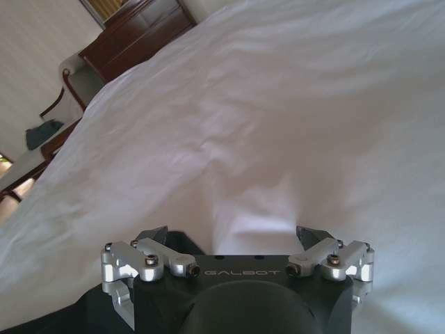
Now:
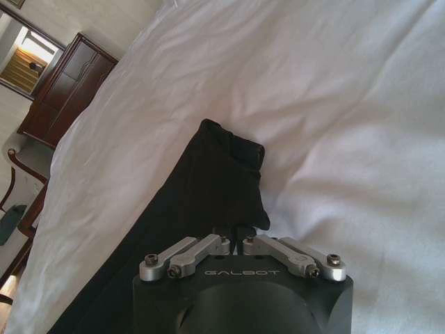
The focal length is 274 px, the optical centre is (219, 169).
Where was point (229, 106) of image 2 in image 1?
[267, 197]
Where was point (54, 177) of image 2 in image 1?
[82, 123]
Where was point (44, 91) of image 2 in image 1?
[117, 25]
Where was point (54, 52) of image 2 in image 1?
out of view
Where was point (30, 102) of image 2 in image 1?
[101, 31]
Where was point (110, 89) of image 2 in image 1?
[168, 59]
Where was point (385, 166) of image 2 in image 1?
out of view
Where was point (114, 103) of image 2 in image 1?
[162, 80]
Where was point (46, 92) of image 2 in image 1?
[117, 26]
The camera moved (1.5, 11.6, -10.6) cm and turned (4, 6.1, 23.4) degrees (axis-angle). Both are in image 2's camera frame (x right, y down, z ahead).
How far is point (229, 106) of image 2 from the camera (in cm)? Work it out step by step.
In image 1: (267, 197)
Lens distortion: small
Without the rotation = (267, 197) rotated by (-4, -6.1, -23.4) degrees = (249, 200)
Disparity in y = 200 - 106 = 94 px
Pixels from centre = 200 - 169 = 31 px
Depth = (focal length * move down - pixels from centre * move ahead) / disparity = (274 * 11.6 - 31 * (-10.6)) / 94 = (3178.4 - (-328.6)) / 94 = 3507 / 94 = 37.3 cm
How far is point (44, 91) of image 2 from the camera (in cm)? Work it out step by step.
In image 1: (117, 25)
Lens distortion: small
Without the rotation = (117, 25) rotated by (-4, -6.1, -23.4) degrees = (39, 100)
Disparity in y = 100 - 91 = 9 px, too small to triangulate
Depth: about 262.2 cm
